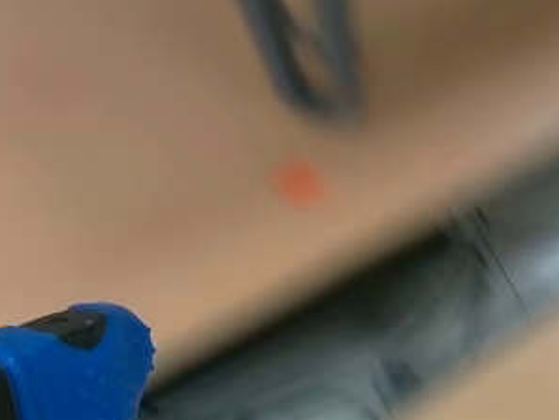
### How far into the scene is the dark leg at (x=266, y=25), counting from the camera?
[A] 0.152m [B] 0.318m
B

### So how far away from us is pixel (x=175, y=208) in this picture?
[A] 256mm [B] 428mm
B

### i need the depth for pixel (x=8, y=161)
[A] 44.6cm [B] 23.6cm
A

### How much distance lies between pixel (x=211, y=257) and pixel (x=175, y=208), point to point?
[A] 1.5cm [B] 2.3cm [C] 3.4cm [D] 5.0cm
C

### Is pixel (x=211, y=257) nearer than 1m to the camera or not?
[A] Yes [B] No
A

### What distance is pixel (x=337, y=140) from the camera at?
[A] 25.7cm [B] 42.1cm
B

